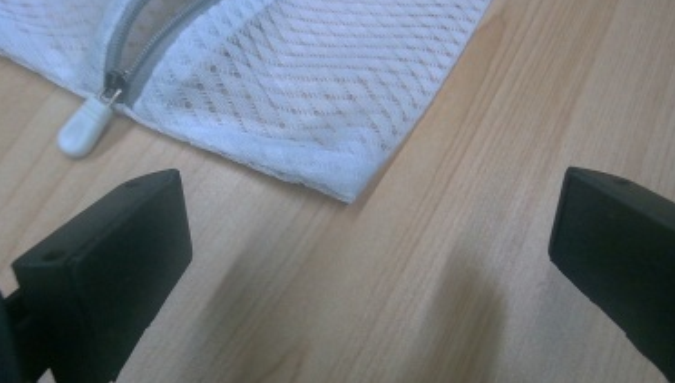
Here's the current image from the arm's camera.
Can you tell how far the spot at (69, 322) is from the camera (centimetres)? roughly 5.9 cm
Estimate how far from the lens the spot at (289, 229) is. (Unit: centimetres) roughly 11.7 cm
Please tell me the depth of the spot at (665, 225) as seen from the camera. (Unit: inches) roughly 2.5 in
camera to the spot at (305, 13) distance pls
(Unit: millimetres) roughly 151 mm
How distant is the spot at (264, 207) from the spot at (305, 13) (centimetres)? roughly 8.0 cm
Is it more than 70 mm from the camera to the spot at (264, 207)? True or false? true
